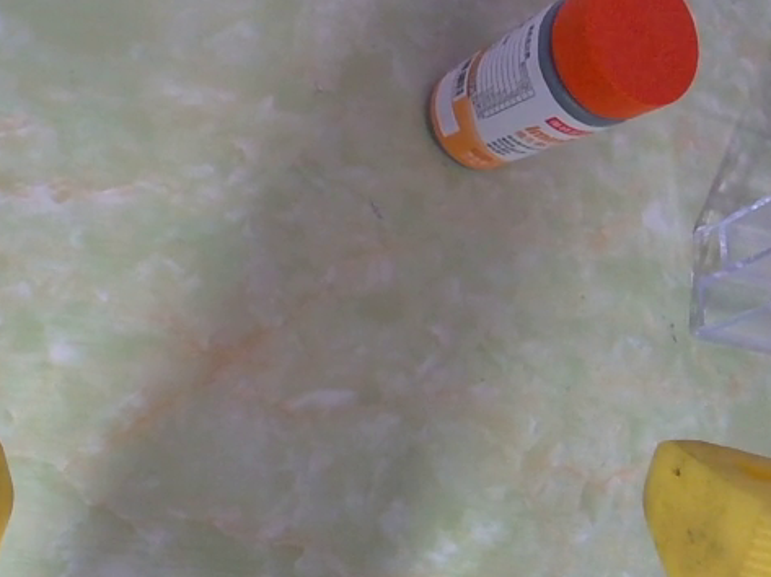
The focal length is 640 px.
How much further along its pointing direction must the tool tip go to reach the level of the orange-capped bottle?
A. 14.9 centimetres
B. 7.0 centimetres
A
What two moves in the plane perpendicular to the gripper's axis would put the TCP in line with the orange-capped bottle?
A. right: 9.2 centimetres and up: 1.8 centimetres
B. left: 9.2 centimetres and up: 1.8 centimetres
A
